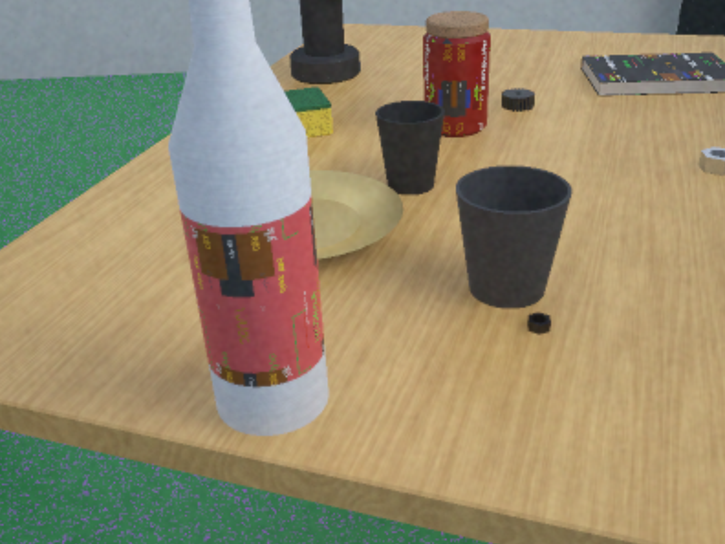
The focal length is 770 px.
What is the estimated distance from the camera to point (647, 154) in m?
0.851

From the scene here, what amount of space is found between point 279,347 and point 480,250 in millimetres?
194

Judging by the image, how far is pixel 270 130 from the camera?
1.316 feet

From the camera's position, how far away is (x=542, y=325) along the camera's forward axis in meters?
0.568

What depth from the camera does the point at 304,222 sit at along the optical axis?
0.438 meters

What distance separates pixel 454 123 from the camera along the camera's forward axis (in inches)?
35.71

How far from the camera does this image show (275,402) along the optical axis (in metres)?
0.478

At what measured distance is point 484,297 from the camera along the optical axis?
60.7 cm

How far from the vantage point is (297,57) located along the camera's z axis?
1.127 metres

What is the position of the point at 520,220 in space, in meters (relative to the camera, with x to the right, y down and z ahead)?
(0.113, -0.037, 0.550)

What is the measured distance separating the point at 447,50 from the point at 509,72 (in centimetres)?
29.9

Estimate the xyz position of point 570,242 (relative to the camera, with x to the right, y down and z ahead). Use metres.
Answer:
(0.186, -0.026, 0.690)

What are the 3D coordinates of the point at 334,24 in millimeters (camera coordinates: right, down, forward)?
(-40, -354, 1107)

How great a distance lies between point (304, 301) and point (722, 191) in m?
0.506

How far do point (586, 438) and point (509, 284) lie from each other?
0.148 meters

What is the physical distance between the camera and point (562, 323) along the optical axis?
1.913 ft

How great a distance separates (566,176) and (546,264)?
254mm
